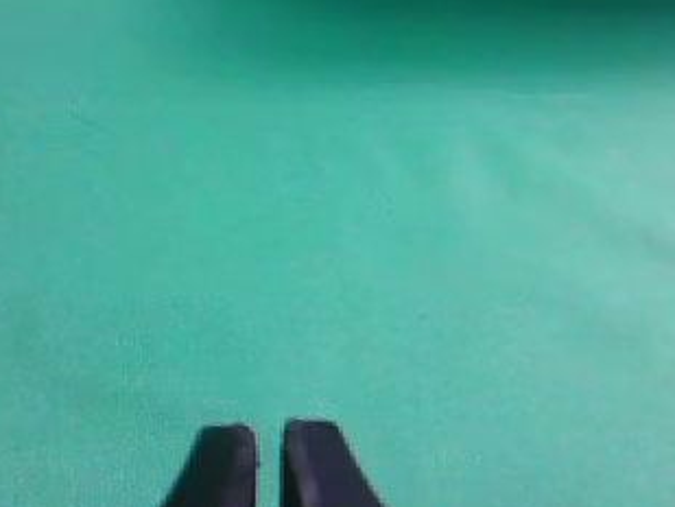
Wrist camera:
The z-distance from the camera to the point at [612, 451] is 28 centimeters.
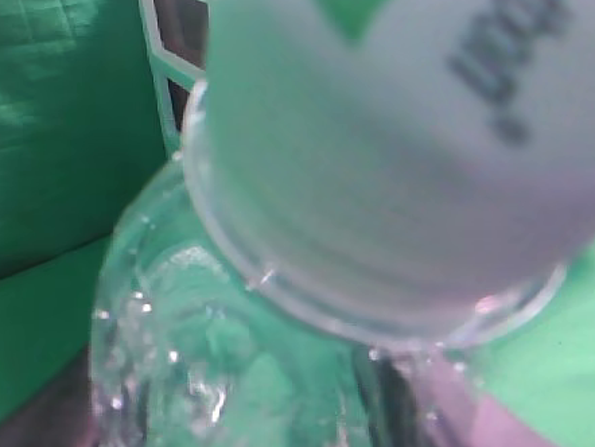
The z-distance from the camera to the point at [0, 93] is 60 centimeters.
